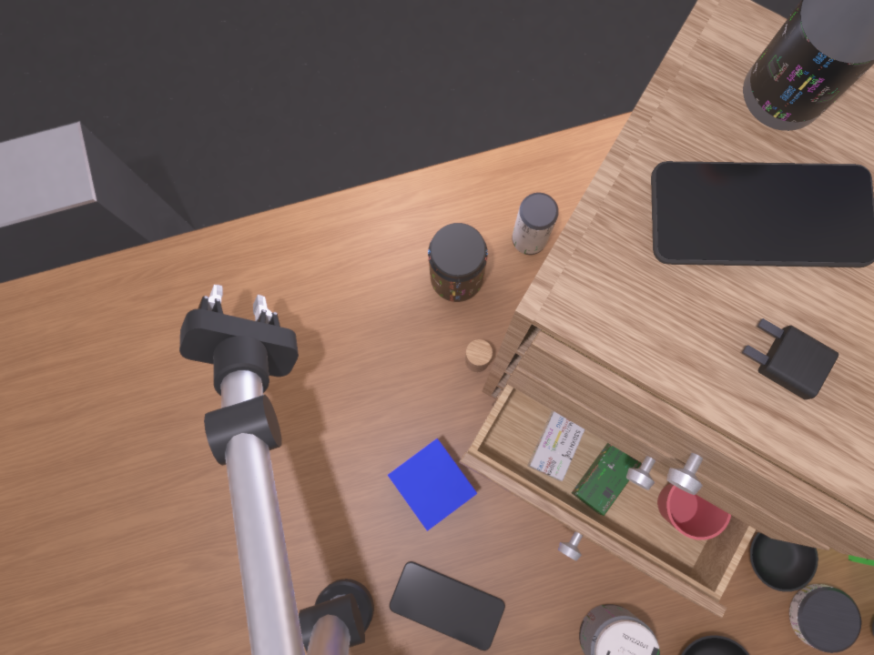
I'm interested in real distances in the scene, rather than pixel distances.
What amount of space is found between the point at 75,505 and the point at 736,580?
94.1 centimetres

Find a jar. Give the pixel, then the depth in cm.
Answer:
(457, 262), 104.0 cm

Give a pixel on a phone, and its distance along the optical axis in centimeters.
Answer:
(447, 606), 110.2 centimeters

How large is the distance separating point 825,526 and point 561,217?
68.8 cm

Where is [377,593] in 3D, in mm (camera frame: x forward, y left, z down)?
(1114, 83, 372)

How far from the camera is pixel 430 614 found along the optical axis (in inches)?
43.31

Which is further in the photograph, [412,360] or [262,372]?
[412,360]

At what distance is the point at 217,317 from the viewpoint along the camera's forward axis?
0.95m

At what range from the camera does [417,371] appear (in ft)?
3.83

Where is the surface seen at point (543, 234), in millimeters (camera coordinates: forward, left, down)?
(1090, -145, -128)

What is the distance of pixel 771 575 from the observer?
110.4cm

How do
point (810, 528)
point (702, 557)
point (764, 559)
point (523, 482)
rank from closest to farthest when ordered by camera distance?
point (810, 528), point (523, 482), point (702, 557), point (764, 559)

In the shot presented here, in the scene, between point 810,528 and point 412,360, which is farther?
point 412,360

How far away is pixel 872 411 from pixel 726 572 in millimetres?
366

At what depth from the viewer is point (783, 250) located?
1.857 feet

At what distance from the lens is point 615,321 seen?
22.33 inches

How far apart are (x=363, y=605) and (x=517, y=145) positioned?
71.0cm

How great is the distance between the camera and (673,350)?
56.3 centimetres

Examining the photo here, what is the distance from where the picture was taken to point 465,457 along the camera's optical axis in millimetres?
858
